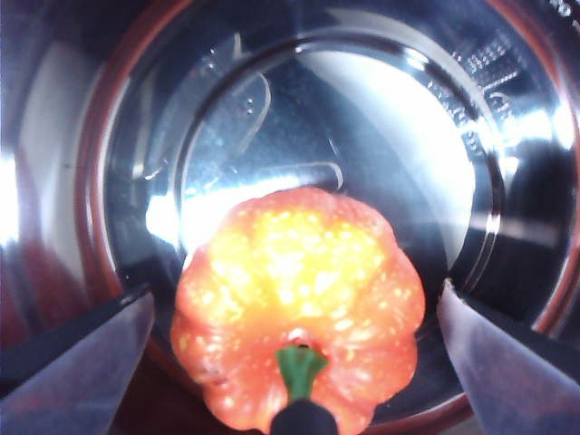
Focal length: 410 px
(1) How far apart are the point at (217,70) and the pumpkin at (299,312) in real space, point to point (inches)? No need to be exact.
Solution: 4 inches
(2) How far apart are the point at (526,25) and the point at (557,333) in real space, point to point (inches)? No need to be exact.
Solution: 4 inches
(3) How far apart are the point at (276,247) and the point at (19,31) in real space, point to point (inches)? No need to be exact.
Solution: 3 inches
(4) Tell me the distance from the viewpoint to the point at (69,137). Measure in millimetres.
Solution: 127 millimetres
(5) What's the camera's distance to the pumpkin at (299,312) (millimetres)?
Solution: 100 millimetres
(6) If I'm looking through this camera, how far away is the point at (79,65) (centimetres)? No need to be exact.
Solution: 12 centimetres
